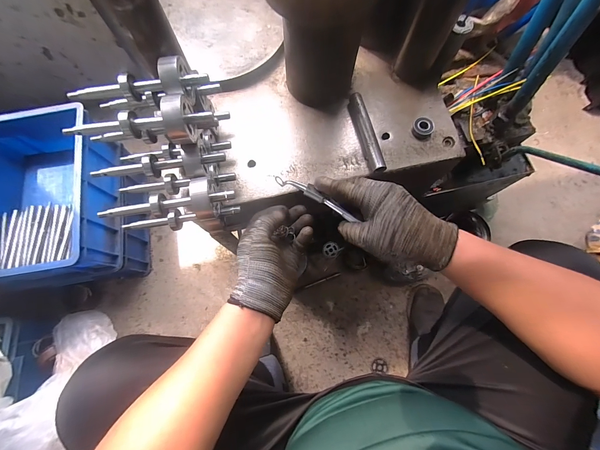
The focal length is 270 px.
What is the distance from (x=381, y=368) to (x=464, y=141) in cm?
61.2

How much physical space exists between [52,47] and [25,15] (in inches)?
3.97

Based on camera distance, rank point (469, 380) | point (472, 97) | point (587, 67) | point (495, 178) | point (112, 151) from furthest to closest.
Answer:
1. point (587, 67)
2. point (112, 151)
3. point (495, 178)
4. point (472, 97)
5. point (469, 380)

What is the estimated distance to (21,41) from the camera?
2.590 ft

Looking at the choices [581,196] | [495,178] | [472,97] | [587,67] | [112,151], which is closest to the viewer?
[472,97]

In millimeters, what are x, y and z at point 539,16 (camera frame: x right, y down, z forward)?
(369, -322, 412)

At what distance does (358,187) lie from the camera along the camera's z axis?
12.38 inches

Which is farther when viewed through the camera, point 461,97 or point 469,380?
point 461,97

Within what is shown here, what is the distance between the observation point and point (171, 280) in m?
0.81

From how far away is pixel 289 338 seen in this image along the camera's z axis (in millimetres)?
760

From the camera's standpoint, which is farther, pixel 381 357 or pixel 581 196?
pixel 581 196

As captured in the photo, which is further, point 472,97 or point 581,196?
point 581,196

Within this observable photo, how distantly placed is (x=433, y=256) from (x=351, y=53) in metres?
0.32

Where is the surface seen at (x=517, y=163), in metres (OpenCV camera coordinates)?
(0.524, -0.149, 0.644)

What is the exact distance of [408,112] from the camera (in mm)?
457

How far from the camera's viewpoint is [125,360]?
33.0cm

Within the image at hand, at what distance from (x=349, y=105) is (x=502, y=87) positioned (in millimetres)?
317

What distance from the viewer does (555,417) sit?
32.6 centimetres

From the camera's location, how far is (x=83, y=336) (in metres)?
0.65

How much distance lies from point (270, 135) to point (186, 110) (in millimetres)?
167

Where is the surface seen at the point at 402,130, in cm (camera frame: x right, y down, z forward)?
(17.2, -15.8, 44.8)

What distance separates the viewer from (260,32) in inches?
18.79

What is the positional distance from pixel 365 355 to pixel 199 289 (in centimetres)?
52.8
